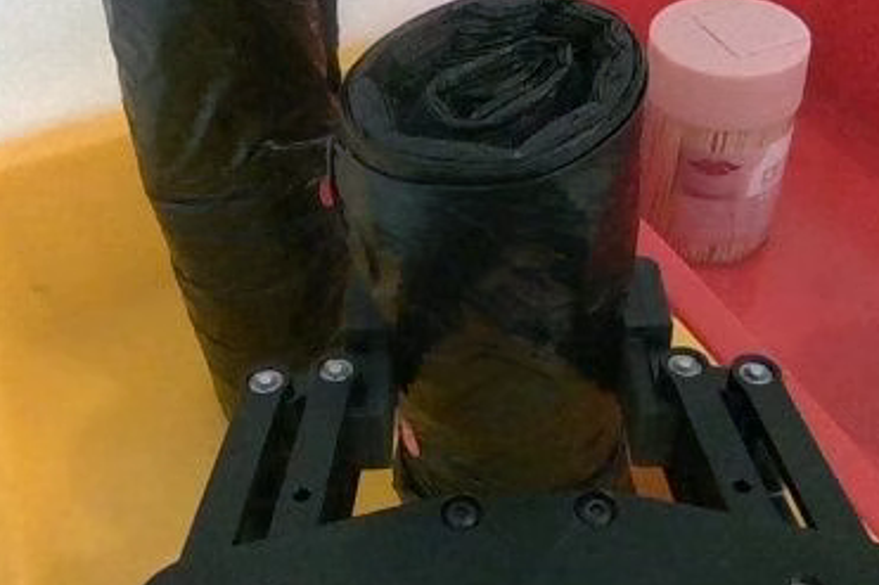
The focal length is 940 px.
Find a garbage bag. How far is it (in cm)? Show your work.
Pixel: (491, 117)
Endpoints: (349, 242), (633, 242)
Size in pixels = 633 − 349 = 284 px
Actual size ≈ 4.8 cm
Depth = focal length × actual size ÷ size in pixels = 940 × 4.8 ÷ 284 = 15.9 cm
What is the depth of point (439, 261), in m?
0.151
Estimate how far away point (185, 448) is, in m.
0.292
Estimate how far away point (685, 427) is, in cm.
14.8
